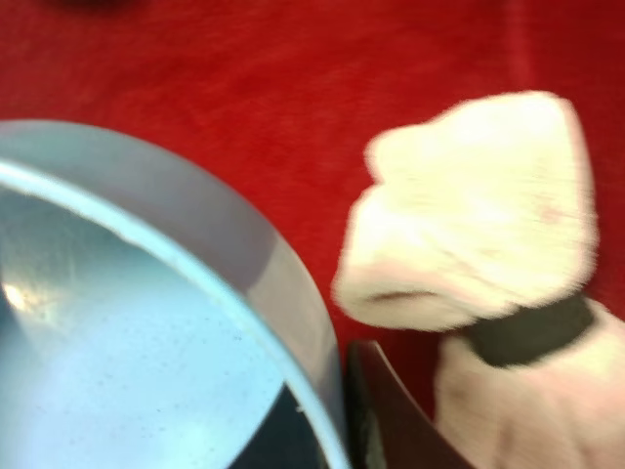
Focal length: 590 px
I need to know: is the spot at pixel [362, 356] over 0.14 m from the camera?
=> No.
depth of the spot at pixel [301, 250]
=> 0.323 m.
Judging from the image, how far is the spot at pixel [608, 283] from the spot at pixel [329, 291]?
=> 0.142 m.
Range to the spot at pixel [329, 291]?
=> 0.324 m.
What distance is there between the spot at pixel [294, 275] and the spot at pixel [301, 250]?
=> 0.214 m.
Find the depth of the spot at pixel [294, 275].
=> 0.109 m.
